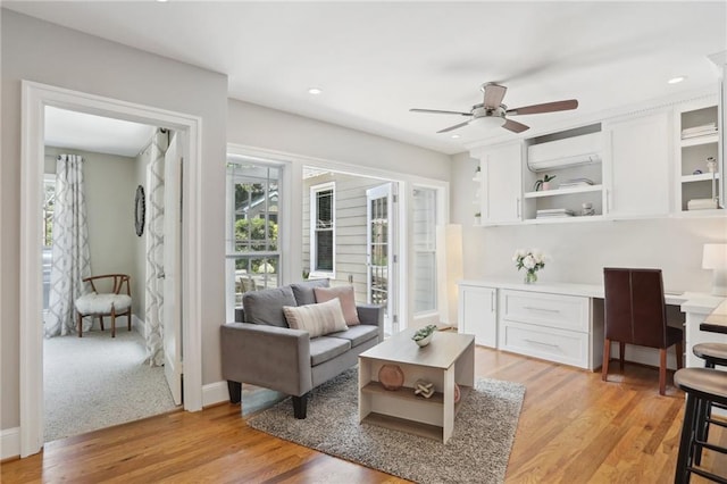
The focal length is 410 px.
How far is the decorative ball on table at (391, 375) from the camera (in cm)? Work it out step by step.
Endpoints: (378, 377), (404, 377)
Real span ≈ 17.9 cm
Span in pixels = 404 - 378 = 26 px
Depth = focal length · real span / span in pixels = 410 · 17.9 / 26 = 282.3 cm
